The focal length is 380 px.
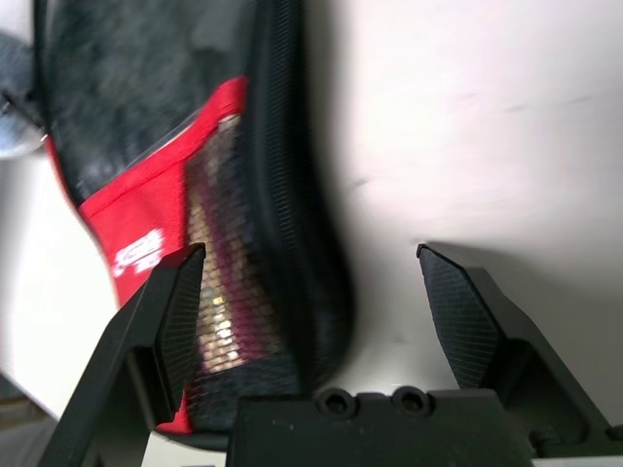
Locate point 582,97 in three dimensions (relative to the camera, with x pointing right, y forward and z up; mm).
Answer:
(83, 112, 41)

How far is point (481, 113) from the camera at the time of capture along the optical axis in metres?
0.127

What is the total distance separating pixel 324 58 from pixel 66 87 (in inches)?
6.36

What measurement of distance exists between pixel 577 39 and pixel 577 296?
0.077m

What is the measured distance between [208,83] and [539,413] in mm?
160

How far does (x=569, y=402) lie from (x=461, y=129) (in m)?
0.091

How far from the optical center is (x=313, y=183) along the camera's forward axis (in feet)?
0.503

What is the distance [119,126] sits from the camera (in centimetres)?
19.6

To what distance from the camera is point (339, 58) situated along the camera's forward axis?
0.154 meters

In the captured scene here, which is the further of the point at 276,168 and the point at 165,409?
the point at 276,168

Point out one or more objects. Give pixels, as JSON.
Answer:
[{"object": "mesh pocket", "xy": [234, 292]}]

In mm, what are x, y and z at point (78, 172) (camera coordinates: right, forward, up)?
(-130, 217, 36)

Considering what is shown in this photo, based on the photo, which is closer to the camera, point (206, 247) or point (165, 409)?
point (165, 409)

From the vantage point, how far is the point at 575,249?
0.379 feet

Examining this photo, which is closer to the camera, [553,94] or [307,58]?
[553,94]

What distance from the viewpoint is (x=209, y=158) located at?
0.151m

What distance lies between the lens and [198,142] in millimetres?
154

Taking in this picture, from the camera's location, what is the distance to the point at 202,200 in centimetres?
15.6
